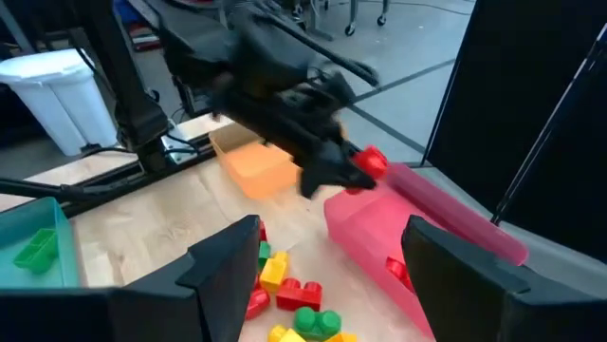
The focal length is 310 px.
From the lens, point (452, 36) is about 351cm away.
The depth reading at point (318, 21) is 380cm.
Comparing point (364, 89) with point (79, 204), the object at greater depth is point (364, 89).
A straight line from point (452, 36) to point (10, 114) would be 418cm long.
